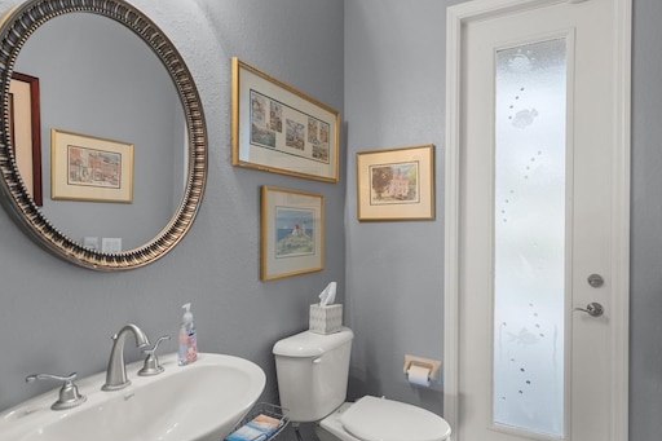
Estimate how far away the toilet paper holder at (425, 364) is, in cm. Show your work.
Endpoints: (403, 362), (441, 368)
Actual size ≈ 20.0 cm
Apparent size = sqrt((441 - 403)^2 + (368 - 362)^2) = 38 px
Focal length ≈ 410 px
Distance = focal length * actual size / apparent size = 410 * 20.0 / 38 = 215.8 cm
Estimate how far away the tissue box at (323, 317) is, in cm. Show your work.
Endpoints: (308, 319), (342, 319)
Actual size ≈ 16.1 cm
Apparent size = 342 - 308 = 34 px
Distance = focal length * actual size / apparent size = 410 * 16.1 / 34 = 194.1 cm
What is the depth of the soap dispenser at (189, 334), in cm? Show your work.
Endpoints: (187, 302), (187, 364)
Actual size ≈ 20.0 cm
Apparent size = 364 - 302 = 62 px
Distance = focal length * actual size / apparent size = 410 * 20.0 / 62 = 132.3 cm
